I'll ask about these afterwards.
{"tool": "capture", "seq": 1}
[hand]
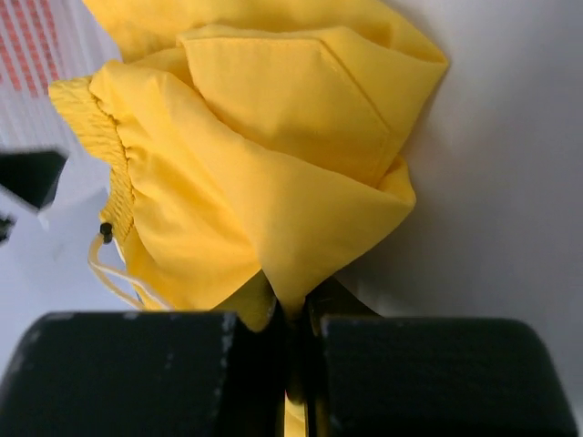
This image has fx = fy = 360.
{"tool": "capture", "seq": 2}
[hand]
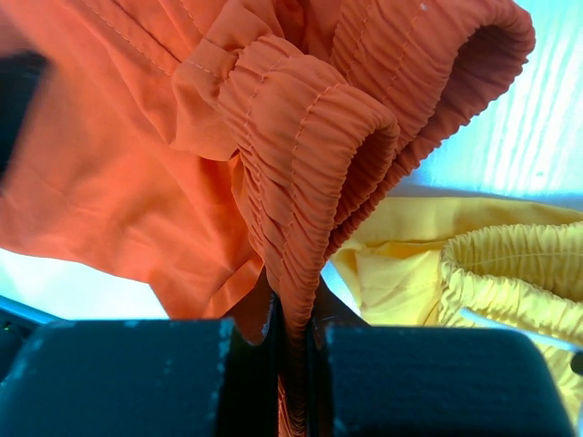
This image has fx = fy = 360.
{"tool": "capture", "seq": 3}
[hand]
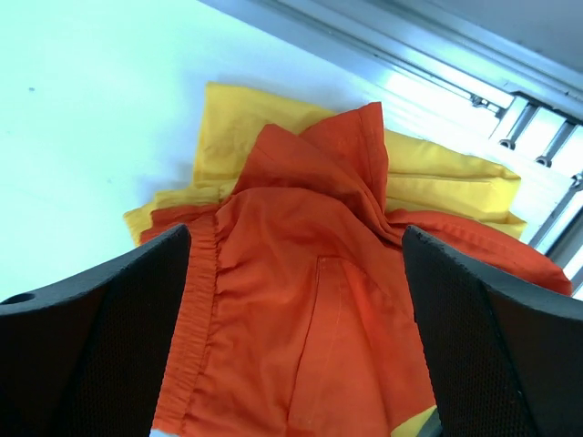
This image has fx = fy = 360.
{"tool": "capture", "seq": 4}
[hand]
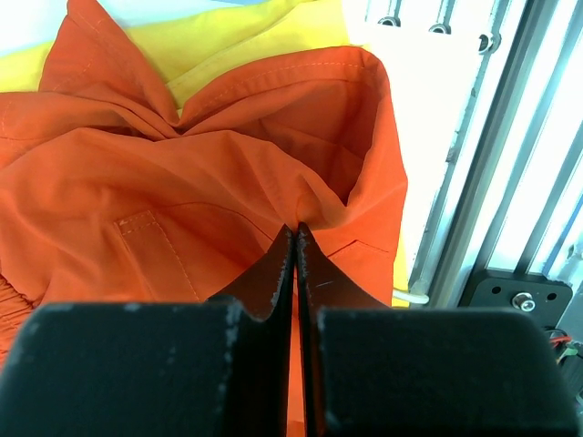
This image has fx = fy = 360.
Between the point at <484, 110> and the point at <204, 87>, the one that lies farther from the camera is the point at <484, 110>.
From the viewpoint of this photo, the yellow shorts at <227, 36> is 7.6 inches away.
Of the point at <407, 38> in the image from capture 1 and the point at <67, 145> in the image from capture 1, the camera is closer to the point at <407, 38> in the image from capture 1.
